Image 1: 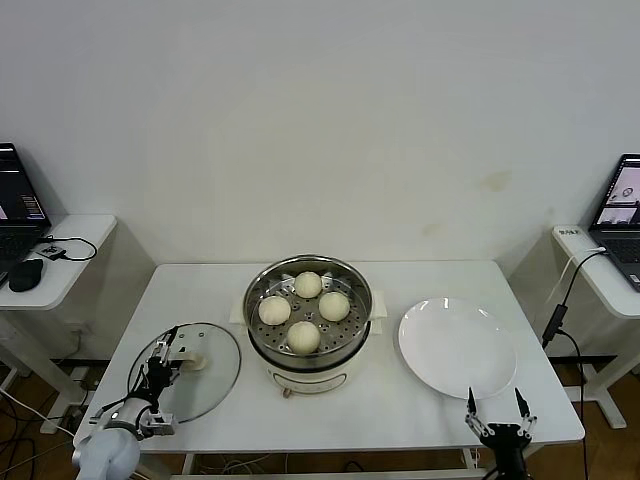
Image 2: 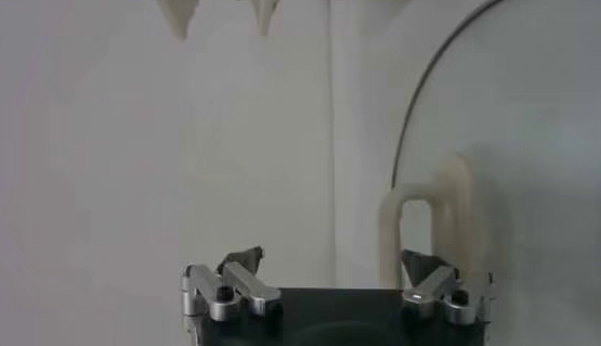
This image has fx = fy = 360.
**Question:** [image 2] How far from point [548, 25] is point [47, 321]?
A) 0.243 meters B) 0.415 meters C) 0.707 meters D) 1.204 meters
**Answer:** C) 0.707 meters

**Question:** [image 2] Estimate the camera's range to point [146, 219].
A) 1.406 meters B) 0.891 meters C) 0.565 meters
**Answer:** C) 0.565 meters

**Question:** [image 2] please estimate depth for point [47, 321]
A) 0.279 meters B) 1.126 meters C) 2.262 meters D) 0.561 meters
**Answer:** D) 0.561 meters

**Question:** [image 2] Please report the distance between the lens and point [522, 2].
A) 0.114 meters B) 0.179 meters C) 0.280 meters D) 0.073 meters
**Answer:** B) 0.179 meters

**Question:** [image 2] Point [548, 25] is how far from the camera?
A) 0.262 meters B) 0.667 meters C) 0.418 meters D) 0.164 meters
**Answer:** D) 0.164 meters

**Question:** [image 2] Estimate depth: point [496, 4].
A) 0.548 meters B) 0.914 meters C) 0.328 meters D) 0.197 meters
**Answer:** D) 0.197 meters

